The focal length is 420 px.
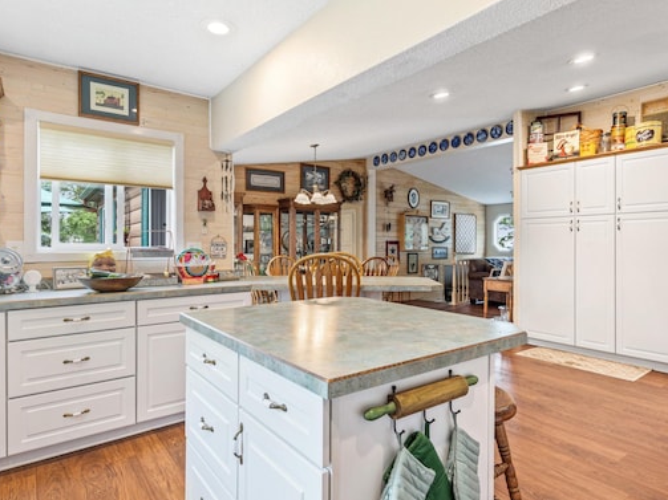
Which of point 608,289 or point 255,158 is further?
point 255,158

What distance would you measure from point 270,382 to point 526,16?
1.56m

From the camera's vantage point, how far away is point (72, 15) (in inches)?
92.8

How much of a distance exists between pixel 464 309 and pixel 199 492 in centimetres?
668

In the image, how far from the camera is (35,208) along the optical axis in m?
2.82

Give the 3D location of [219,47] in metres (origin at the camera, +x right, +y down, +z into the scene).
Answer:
(-0.72, -1.29, 2.70)

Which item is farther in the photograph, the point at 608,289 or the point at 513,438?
the point at 608,289

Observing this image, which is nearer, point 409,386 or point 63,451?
point 409,386

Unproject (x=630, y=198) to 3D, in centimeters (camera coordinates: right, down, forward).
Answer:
(273, -48, 373)

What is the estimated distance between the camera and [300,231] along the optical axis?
6813mm

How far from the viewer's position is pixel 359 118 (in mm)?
4845

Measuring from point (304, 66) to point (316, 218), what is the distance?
14.6 ft

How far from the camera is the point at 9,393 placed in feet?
7.07

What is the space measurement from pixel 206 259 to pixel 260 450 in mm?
2217

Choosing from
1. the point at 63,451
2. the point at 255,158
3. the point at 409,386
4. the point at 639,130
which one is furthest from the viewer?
the point at 255,158

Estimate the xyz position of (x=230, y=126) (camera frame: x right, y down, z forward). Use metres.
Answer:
(-0.79, -0.95, 3.26)

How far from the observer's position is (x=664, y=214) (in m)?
3.52

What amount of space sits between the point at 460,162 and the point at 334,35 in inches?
232

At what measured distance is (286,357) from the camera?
101cm

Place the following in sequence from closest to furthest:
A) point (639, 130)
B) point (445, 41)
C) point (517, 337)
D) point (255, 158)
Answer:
point (517, 337) → point (445, 41) → point (639, 130) → point (255, 158)

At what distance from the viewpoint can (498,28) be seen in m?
1.61

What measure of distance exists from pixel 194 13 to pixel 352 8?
2.94 feet

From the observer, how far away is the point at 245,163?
675cm
